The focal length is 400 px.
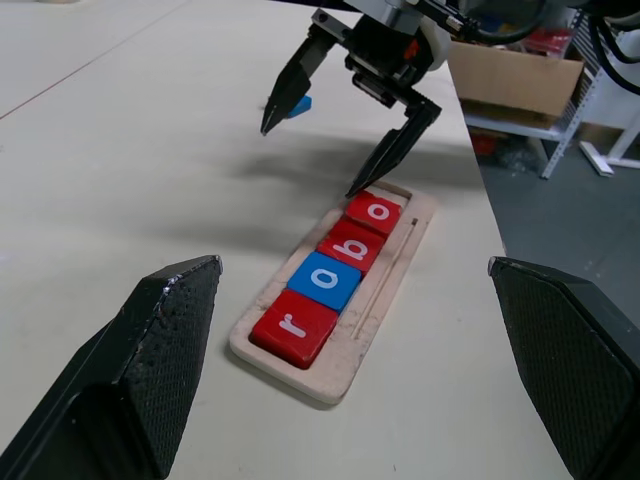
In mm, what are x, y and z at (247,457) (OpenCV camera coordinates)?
(-30, 86, 155)

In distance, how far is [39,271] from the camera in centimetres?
20.9

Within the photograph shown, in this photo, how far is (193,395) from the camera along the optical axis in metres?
0.081

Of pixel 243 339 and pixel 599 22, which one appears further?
pixel 599 22

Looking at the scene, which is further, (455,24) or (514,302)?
(455,24)

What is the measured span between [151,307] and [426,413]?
5.81 inches

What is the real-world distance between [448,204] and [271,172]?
0.134 metres

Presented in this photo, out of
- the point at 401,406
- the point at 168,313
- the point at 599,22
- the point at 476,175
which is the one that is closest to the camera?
the point at 168,313

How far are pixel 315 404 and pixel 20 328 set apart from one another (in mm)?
146

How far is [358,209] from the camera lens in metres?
0.261

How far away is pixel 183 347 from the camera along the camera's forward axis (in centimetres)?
7.6

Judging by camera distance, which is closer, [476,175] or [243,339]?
[243,339]

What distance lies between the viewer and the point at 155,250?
0.228 metres

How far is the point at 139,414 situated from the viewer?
60 mm

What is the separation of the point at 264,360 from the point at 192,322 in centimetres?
10.6

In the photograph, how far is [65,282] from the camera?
206 mm

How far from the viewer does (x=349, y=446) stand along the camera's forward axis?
0.533ft

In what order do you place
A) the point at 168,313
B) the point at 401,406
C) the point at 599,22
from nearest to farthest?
1. the point at 168,313
2. the point at 401,406
3. the point at 599,22

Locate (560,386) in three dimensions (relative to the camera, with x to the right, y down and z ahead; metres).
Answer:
(0.044, 0.027, 0.073)

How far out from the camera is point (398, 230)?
0.259 metres

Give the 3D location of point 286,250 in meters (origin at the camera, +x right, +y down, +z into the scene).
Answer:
(-0.022, 0.005, 0.240)

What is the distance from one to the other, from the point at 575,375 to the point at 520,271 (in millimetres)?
25

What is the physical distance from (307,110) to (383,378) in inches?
10.49
